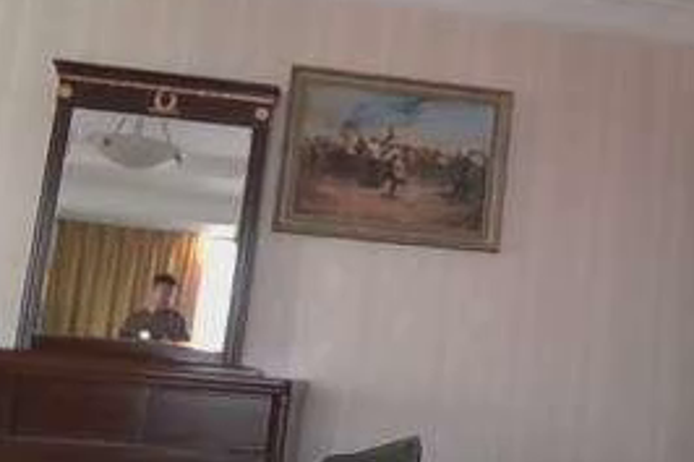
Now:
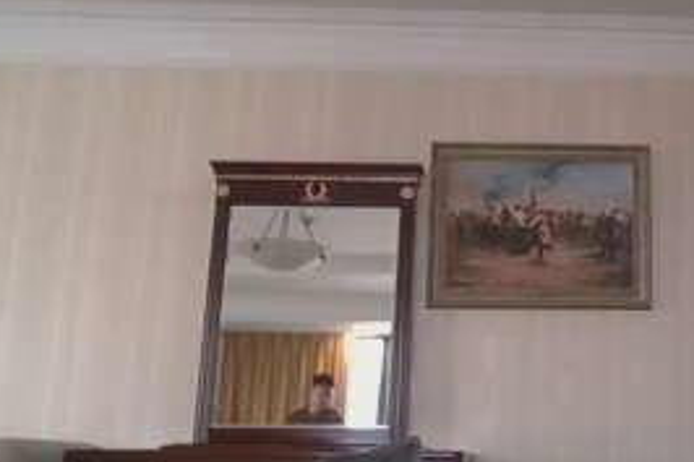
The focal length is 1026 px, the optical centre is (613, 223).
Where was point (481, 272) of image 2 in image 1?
[331, 201]
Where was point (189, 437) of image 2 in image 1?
[10, 342]
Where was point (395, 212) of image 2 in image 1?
[247, 132]
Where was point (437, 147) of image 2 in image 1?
[296, 70]
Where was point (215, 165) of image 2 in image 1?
[58, 64]
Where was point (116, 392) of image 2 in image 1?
out of view
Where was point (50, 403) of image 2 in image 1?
out of view
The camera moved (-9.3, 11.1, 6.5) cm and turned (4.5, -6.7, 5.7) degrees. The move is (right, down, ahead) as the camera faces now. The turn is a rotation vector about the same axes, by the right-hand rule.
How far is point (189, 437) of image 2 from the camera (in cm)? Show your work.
In image 1: (10, 342)
Lens distortion: small
With the camera's turn undone = (10, 342) rotated by (-4.5, 6.7, -5.7) degrees = (172, 466)
Disparity in y = 466 - 437 = 29 px
Pixels from centre = 466 - 223 = 243 px
Depth = (focal length × move down - pixels from centre × move ahead) / disparity = (1026 × 11.1 - 243 × 6.5) / 29 = (11388.6 - 1579.5) / 29 = 9809.1 / 29 = 338.2 cm
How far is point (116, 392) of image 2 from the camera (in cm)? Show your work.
In image 1: out of view, so can't triangulate
Depth by eye ≈ 344.7 cm
